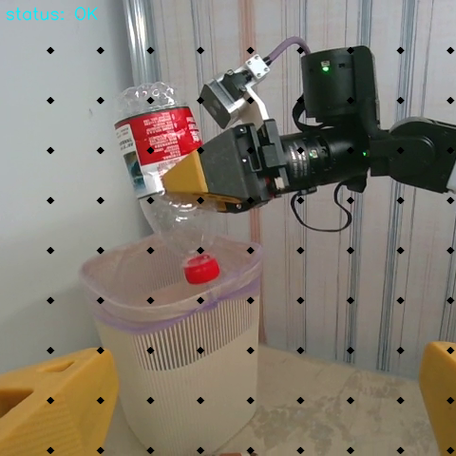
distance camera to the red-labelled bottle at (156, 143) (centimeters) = 30.2
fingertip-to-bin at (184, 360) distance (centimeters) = 44.2
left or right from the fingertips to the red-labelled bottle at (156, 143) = left
